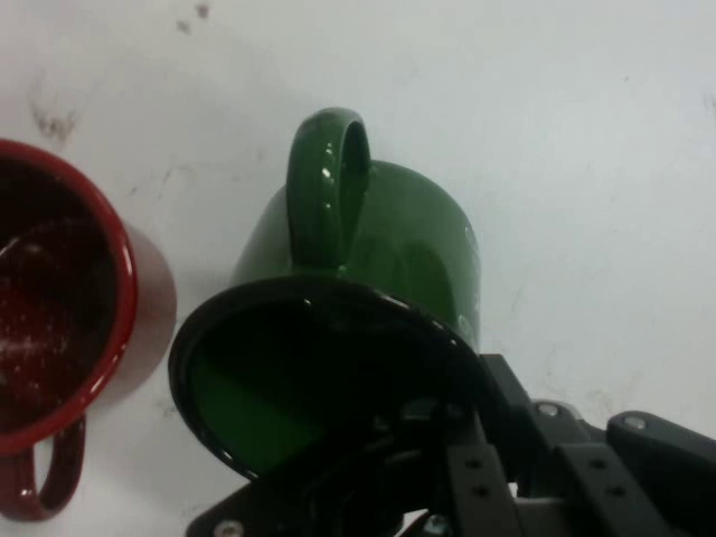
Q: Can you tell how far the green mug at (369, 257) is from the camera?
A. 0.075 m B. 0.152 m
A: B. 0.152 m
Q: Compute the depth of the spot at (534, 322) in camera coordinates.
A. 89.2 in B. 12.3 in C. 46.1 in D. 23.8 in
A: B. 12.3 in
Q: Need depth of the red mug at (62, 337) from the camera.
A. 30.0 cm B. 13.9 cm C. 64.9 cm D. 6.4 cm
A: A. 30.0 cm
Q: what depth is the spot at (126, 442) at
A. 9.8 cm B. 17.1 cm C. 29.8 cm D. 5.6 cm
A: C. 29.8 cm
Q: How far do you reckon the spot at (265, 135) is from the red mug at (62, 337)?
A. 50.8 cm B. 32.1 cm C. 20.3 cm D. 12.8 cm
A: D. 12.8 cm
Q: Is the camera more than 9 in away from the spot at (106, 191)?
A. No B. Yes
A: B. Yes
